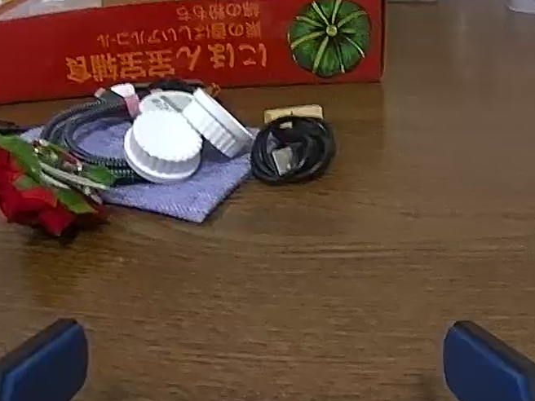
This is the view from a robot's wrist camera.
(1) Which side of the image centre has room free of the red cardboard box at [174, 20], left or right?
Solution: right
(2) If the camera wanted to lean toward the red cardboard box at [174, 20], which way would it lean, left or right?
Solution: left
